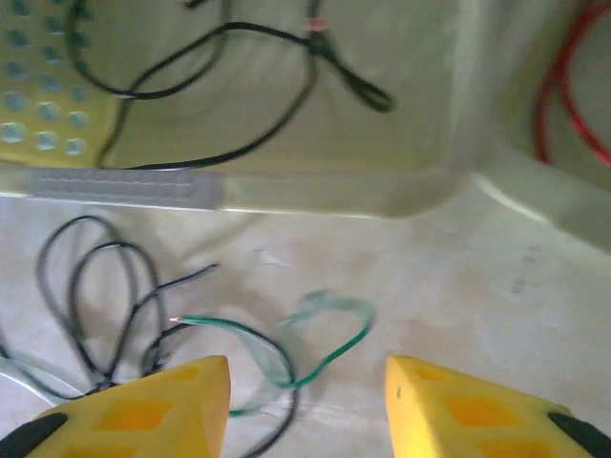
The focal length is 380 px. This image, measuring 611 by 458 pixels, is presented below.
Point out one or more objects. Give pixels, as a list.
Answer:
- green cable (334, 353)

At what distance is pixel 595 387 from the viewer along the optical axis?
143 millimetres

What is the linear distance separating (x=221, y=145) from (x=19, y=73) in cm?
9.9

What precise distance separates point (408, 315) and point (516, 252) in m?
0.052

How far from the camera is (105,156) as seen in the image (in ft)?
0.720

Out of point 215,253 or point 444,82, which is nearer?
point 444,82

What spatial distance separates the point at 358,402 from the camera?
0.173 m

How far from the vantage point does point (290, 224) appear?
0.610ft

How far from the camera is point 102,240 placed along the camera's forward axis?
0.226 m

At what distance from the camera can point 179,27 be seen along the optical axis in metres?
0.205

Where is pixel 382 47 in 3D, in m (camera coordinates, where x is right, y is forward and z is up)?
(0.034, 0.168, 0.084)

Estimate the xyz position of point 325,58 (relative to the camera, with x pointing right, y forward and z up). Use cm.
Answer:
(0.9, 17.6, 8.2)

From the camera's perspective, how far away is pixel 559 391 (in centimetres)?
14.7

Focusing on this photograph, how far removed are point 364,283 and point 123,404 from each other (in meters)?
0.121

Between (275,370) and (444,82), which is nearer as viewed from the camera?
(444,82)

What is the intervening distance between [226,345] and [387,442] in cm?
9.0

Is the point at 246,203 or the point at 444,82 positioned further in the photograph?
the point at 444,82

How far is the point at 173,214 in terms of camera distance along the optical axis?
0.209 metres
